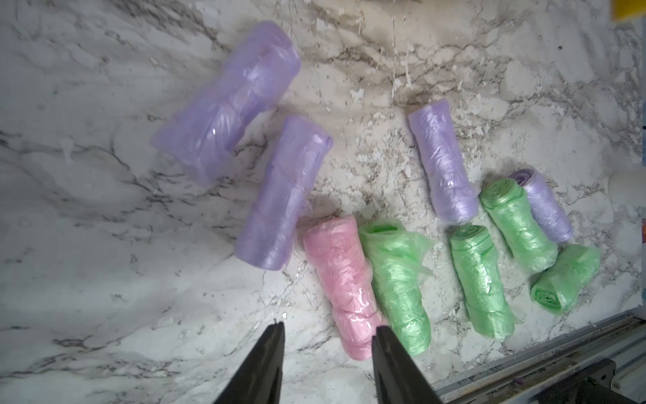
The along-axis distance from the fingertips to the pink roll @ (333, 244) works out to 71 millimetres.
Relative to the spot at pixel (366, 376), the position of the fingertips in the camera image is higher.
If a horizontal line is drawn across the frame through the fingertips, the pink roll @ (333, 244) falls above it.
